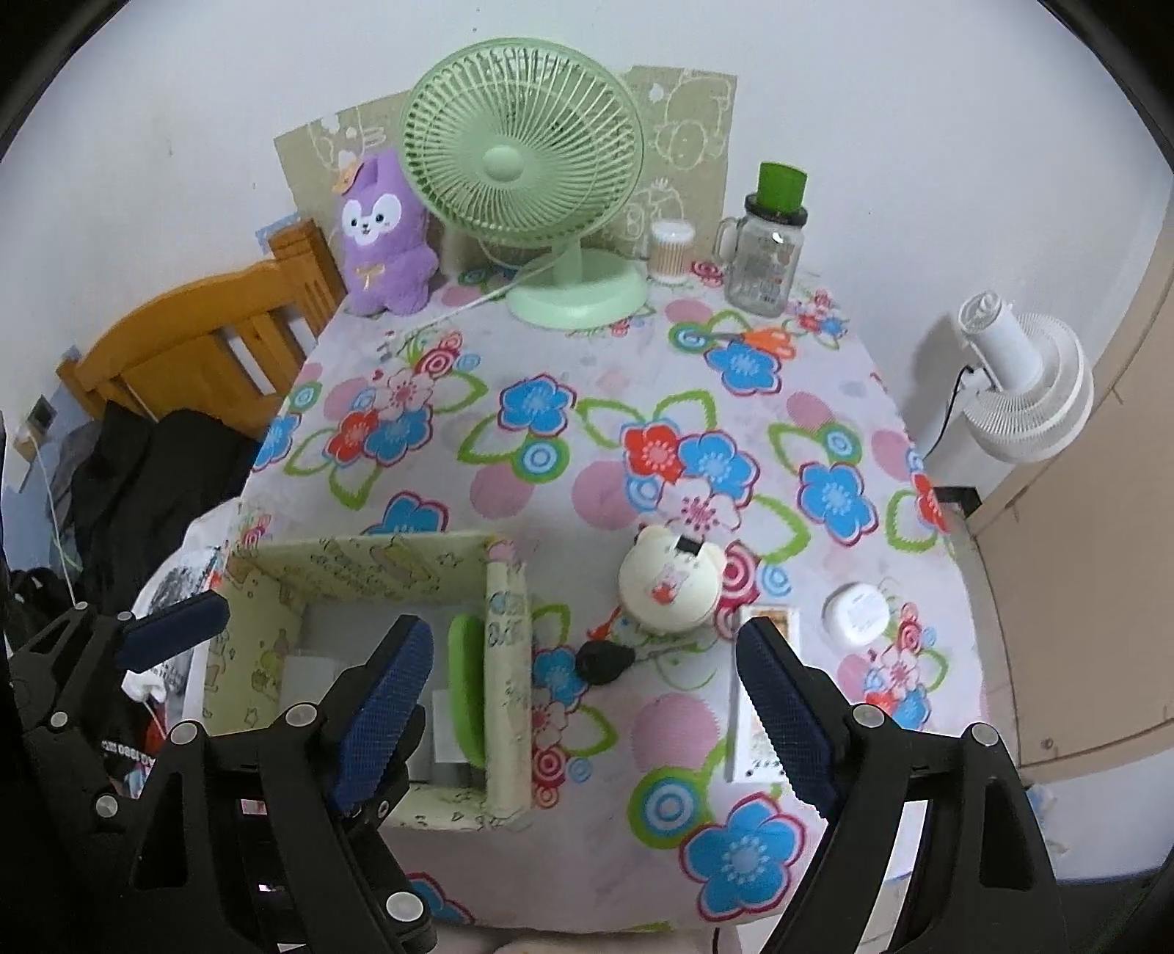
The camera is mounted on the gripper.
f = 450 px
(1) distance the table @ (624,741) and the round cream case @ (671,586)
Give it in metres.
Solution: 0.112 m
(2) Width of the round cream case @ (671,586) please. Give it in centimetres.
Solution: 7.3 cm
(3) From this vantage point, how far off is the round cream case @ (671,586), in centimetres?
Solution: 30.9 cm
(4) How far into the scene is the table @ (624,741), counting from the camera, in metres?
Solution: 0.262 m
